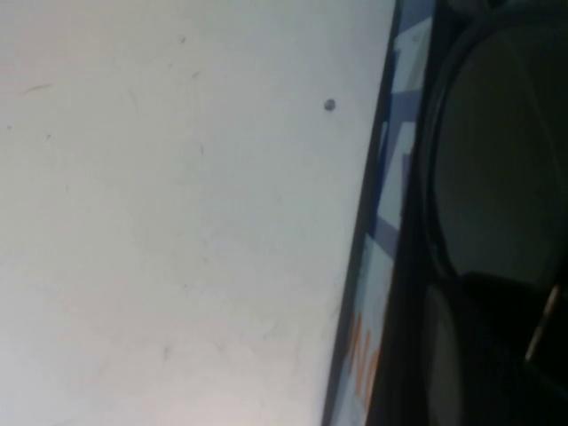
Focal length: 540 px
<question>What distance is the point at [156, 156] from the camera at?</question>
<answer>approximately 160mm</answer>
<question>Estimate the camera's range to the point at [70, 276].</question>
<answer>approximately 165mm</answer>
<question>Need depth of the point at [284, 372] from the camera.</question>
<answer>approximately 173mm</answer>
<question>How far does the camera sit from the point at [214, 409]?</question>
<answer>approximately 175mm</answer>
